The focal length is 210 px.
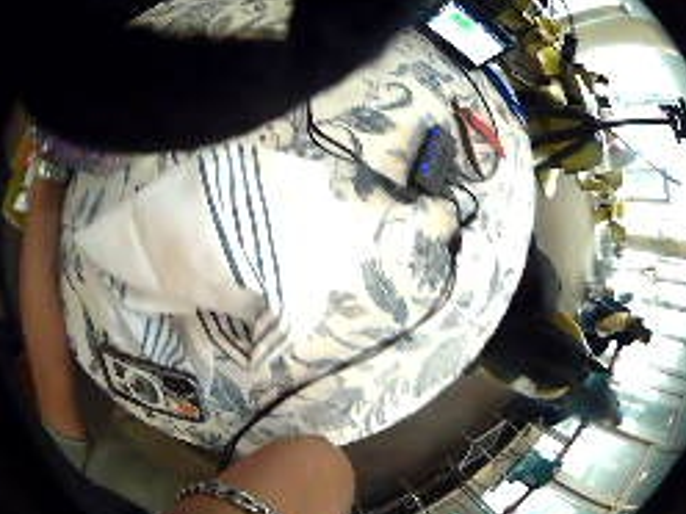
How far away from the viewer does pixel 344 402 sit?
0.225 meters

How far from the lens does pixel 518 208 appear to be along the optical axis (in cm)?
29.6

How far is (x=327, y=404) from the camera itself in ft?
0.718

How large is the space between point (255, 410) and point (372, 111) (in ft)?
1.197

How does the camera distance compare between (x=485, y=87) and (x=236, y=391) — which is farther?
(x=485, y=87)

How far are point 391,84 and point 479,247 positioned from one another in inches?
10.10

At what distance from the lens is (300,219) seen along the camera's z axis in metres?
0.182

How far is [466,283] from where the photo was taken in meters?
0.266

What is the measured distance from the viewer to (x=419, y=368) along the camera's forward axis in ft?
0.838

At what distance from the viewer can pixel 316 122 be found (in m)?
0.189

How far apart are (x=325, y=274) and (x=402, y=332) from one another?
4.86 inches

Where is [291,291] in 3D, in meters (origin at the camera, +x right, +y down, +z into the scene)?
(-0.047, 0.031, 0.187)

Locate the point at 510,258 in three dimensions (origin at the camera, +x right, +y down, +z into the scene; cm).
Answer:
(29.0, 0.3, 29.6)

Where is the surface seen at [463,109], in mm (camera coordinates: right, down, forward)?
(176, -223, 237)

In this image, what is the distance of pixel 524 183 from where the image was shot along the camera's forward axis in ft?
0.982

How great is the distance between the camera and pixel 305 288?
7.59 inches

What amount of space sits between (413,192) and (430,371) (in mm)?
249

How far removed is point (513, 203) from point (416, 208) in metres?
0.222

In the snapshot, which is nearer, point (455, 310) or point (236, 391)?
point (236, 391)

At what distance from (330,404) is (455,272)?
0.758 feet
